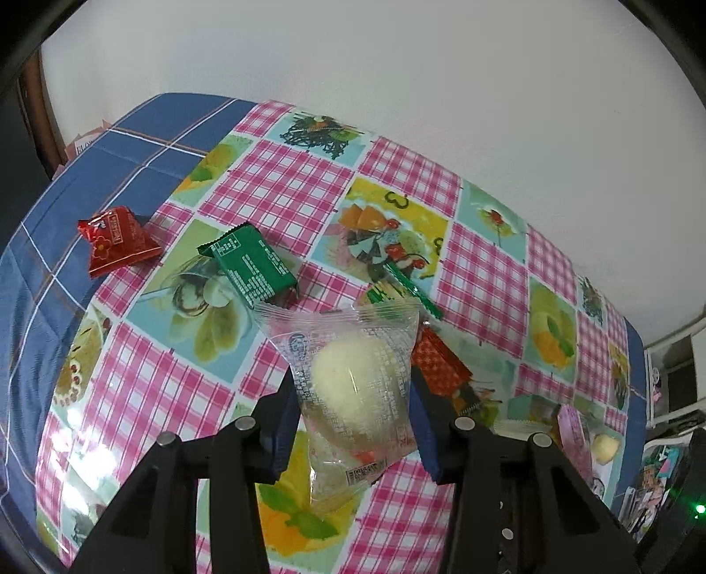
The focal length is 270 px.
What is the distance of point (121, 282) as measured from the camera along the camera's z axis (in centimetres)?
18.3

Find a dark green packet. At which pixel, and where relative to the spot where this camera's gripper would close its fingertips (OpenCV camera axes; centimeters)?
[252,270], offset (-7.4, -6.0, 6.3)

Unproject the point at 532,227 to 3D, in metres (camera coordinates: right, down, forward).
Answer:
(0.277, -0.116, 0.337)

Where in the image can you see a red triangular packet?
[117, 241]

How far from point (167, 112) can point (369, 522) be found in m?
0.600

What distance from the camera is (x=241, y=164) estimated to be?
0.839 feet

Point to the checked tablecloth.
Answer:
(274, 186)

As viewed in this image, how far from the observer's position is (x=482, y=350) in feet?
0.800

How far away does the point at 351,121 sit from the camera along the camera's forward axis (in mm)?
307

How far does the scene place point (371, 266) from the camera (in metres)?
0.246

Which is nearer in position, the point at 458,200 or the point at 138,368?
the point at 138,368

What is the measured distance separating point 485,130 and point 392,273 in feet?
0.762

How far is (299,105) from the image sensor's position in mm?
307

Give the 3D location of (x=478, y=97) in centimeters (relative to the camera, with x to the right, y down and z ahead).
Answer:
(15.1, -24.4, 22.5)

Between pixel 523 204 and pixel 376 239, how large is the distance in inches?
9.67

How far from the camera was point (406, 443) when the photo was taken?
0.096 meters

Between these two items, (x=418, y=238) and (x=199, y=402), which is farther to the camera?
(x=418, y=238)

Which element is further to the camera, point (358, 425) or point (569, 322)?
point (569, 322)

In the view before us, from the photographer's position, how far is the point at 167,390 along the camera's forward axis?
16.4 centimetres

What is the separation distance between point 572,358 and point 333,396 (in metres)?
0.354

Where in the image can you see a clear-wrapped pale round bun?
[353, 380]
